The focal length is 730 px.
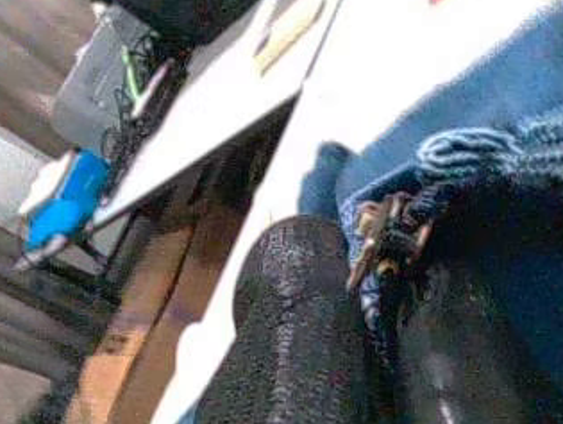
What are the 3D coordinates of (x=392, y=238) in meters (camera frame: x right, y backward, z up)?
(0.012, -0.076, -0.003)

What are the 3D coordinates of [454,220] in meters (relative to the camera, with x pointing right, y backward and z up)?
(0.019, -0.080, -0.001)

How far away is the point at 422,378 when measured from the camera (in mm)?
64

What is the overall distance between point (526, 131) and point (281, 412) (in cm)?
4.1

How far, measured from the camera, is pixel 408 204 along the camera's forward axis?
2.98 inches

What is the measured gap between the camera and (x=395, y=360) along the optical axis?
0.072 m

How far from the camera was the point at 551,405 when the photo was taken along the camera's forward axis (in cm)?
6.3

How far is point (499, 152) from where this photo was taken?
76 millimetres

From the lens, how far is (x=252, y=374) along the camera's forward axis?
65 millimetres

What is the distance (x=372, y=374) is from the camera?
67 millimetres

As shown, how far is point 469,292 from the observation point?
0.072 meters

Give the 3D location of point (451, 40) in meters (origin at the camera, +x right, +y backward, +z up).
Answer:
(0.110, -0.462, 0.111)

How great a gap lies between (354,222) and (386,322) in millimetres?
12

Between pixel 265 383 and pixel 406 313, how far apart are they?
0.018 metres

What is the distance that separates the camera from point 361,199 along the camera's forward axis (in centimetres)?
8.3
